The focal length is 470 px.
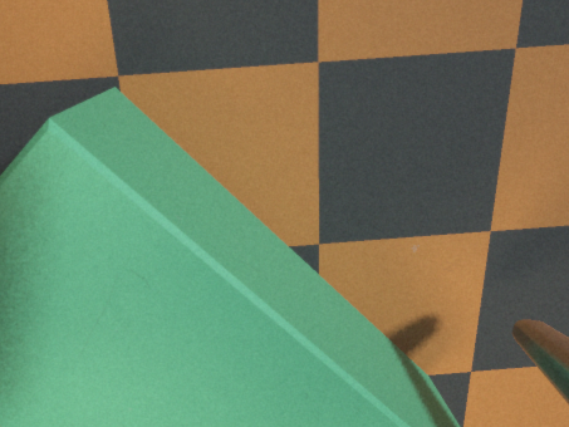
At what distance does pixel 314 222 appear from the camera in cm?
9.9

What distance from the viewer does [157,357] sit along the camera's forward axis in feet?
0.202

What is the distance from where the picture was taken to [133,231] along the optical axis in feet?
0.181

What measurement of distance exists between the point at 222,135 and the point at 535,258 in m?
0.073

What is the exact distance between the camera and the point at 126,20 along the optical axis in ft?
0.265

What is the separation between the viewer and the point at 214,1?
0.082m

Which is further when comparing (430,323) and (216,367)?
(430,323)

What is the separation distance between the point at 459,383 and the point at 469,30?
8.0 cm

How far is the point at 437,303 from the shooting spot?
110 millimetres

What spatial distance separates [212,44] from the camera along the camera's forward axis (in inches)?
3.31

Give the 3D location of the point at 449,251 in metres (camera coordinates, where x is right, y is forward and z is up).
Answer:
(0.035, 0.105, -0.008)

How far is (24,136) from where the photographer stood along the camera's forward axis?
0.085 meters

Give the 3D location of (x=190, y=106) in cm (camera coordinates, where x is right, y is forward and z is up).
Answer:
(-1.8, 8.7, 2.0)

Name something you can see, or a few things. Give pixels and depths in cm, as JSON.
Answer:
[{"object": "block", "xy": [145, 309], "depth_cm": 5.9}]
